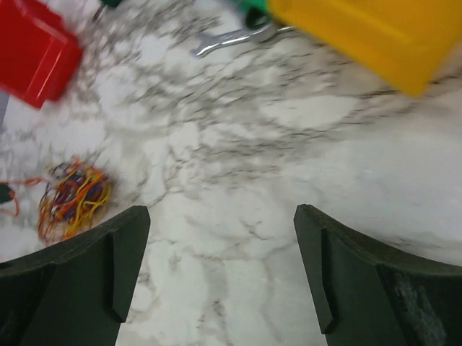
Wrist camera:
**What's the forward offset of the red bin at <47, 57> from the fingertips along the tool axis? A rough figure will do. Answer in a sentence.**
The approach-axis offset between the TCP and the red bin at <47, 57> is 309 mm.

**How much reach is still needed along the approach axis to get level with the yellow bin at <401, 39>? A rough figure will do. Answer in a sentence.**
The gripper's remaining advance to be level with the yellow bin at <401, 39> is 59 mm.

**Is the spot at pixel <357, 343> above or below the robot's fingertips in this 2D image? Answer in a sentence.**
The spot at pixel <357, 343> appears below the robot's fingertips in the 2D image.

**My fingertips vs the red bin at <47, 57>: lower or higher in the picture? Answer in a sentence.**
In the picture, the fingertips appear lower than the red bin at <47, 57>.

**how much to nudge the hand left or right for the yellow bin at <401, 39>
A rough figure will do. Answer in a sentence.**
The side-to-side move that centers the gripper on the yellow bin at <401, 39> is 90 mm right.

